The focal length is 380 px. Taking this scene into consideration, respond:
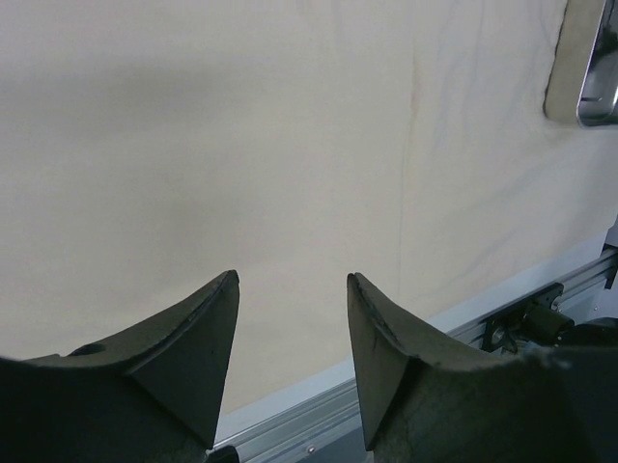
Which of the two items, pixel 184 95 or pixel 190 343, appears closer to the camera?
pixel 190 343

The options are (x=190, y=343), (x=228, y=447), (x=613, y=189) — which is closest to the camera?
(x=190, y=343)

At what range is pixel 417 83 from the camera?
351mm

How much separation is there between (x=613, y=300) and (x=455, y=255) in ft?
1.837

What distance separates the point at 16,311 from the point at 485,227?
0.485 m

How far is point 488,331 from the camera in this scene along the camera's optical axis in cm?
58.3

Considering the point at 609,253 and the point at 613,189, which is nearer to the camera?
the point at 613,189

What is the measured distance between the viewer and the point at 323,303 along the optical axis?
38.4 cm

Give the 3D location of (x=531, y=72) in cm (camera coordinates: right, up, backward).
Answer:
(25.7, 18.7, -42.9)

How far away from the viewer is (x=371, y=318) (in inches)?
3.81

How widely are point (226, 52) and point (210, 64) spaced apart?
14mm

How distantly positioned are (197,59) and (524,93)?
37.7 cm

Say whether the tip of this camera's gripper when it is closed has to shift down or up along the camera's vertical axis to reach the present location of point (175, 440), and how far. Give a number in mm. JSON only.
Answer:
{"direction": "down", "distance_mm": 26}

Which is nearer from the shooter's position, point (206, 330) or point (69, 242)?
point (206, 330)

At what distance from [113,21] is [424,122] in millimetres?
274

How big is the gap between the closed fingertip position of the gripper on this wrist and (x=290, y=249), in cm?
19.2

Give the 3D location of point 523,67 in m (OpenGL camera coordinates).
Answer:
(0.242, 0.189, -0.419)

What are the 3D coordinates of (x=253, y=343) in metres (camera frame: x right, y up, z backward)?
(-0.050, -0.101, -0.356)

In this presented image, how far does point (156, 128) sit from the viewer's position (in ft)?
0.829

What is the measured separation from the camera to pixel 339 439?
48.4 cm

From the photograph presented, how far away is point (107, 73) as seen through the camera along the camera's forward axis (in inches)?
8.99

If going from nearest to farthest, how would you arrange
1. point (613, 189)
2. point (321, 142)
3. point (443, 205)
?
1. point (321, 142)
2. point (443, 205)
3. point (613, 189)

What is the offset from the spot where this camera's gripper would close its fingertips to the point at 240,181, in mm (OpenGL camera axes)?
(-46, 59, -146)

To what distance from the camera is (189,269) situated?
0.978ft

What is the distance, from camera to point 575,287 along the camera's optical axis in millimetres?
714

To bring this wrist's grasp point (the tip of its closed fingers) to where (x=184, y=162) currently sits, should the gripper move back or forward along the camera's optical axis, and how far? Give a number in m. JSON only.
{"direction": "forward", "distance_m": 0.120}

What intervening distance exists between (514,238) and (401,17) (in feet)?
1.159
